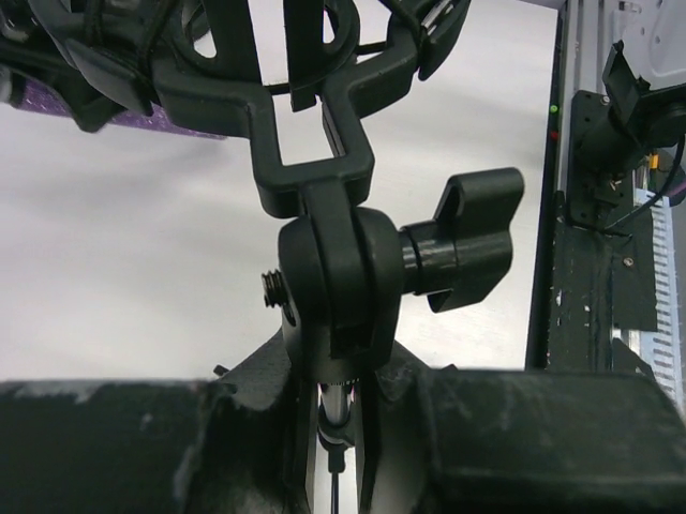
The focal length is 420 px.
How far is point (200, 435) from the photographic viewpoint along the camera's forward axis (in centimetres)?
3.3

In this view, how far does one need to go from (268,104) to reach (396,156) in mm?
392

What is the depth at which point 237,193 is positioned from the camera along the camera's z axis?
443 mm

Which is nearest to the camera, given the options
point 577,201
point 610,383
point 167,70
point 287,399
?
point 610,383

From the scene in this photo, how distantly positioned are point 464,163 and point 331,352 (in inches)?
17.42

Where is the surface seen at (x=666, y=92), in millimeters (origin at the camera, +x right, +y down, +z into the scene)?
(272, -141, 352)

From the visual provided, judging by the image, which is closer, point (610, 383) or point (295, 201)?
point (610, 383)

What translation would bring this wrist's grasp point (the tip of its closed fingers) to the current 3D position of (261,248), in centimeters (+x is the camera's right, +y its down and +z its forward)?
(-7.9, -2.8, 26.9)

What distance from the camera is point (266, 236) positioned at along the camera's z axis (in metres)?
0.424

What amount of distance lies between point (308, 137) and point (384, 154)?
8.8cm

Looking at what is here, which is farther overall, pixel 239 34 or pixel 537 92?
pixel 537 92

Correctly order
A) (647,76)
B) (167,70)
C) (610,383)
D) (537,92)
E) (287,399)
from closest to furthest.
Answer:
(610,383) < (287,399) < (167,70) < (647,76) < (537,92)

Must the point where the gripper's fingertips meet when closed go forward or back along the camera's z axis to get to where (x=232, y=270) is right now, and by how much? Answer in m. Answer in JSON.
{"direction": "forward", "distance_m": 0.258}

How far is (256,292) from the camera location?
1.310 feet

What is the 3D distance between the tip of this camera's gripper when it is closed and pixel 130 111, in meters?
0.289

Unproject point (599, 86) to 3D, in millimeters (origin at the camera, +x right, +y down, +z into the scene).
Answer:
(333, -225, 542)

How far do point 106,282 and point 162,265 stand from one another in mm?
52

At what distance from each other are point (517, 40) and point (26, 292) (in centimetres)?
65.1

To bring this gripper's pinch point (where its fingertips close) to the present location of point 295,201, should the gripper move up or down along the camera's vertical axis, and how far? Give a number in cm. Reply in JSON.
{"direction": "up", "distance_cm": 3.0}

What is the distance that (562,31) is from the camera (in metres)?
0.601

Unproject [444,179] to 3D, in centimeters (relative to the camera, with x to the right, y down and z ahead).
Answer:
(11.1, -8.9, 46.6)

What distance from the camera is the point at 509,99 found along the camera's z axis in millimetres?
523

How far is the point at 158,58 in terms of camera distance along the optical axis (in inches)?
4.33

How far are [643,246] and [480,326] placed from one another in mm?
207

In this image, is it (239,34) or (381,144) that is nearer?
(239,34)

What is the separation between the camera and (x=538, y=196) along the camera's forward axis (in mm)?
465

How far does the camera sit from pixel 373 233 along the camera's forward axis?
6.9cm
